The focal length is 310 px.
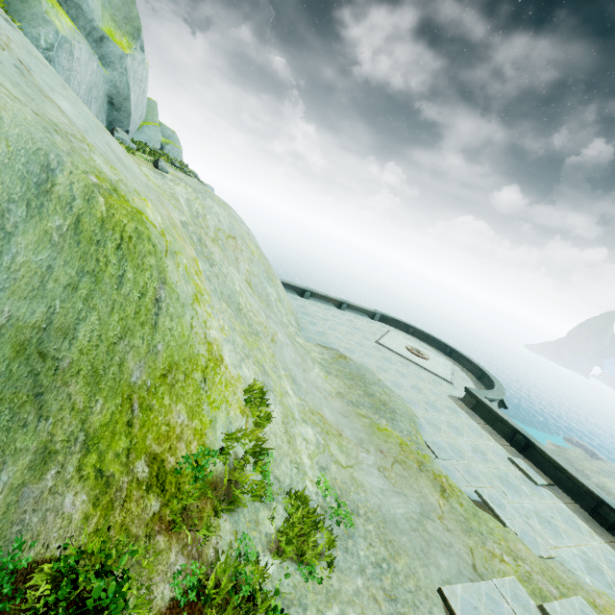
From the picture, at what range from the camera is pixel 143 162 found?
1262cm

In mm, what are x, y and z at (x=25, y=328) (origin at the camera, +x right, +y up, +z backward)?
(-3208, -235, -3498)

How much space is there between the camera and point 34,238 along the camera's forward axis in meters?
3.55

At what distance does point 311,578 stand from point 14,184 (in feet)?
22.6

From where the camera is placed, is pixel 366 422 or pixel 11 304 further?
pixel 366 422

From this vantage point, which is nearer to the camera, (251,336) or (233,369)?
(233,369)

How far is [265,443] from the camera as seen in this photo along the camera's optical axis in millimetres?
6254

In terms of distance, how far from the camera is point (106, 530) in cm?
369

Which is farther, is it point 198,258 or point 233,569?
point 198,258

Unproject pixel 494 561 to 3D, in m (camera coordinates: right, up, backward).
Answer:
(4.39, -5.97, -7.23)

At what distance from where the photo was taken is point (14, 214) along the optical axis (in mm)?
3434

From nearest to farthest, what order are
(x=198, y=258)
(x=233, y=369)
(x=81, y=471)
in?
(x=81, y=471)
(x=233, y=369)
(x=198, y=258)

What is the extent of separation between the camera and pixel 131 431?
4.09 meters

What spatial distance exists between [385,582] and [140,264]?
6.94 meters

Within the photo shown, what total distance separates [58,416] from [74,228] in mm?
2247

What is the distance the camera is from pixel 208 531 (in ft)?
14.6

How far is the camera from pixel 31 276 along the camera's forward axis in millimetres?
3541

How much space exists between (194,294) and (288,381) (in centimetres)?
463

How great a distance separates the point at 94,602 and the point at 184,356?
289 centimetres

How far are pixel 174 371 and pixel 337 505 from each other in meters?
4.69

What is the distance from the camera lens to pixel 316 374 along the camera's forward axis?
39.2 feet

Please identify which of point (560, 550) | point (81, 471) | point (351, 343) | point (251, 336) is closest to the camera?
point (81, 471)

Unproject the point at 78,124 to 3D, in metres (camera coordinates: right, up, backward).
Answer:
(-3.82, 3.05, -5.12)
